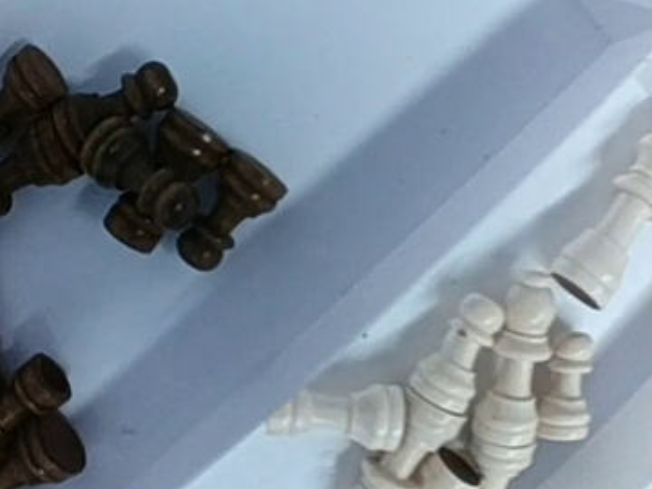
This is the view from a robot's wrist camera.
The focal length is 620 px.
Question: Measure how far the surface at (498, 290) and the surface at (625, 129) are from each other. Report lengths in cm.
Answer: They're about 5.5 cm apart.

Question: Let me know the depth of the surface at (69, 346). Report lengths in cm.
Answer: Roughly 14.5 cm.

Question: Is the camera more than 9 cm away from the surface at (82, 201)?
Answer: yes

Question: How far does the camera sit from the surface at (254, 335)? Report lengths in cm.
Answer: About 14.9 cm.

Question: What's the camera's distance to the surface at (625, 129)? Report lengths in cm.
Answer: I'd say 15.0 cm.

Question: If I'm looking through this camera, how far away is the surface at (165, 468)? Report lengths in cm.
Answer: It's about 14.5 cm away.

